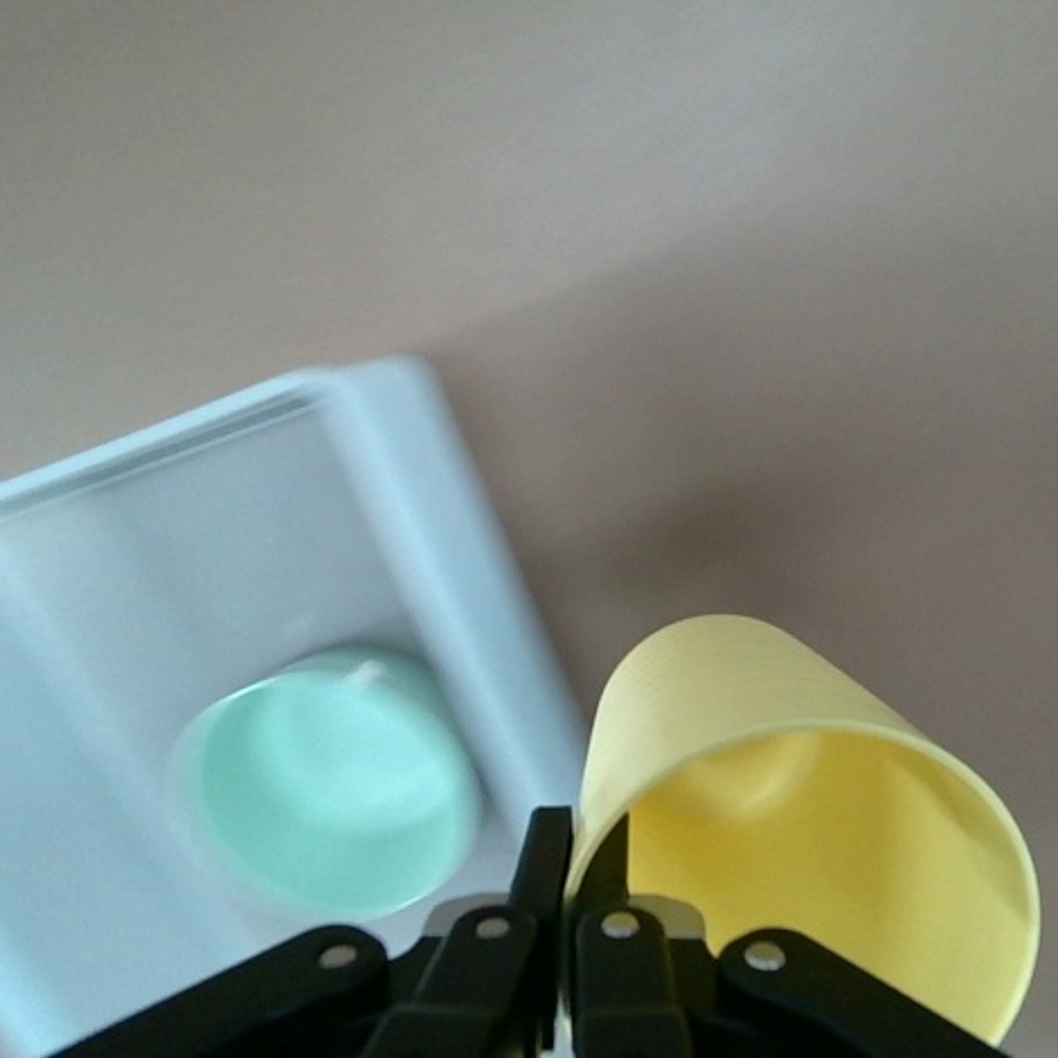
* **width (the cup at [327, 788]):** 11.5 centimetres.
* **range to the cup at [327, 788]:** 40.0 centimetres.
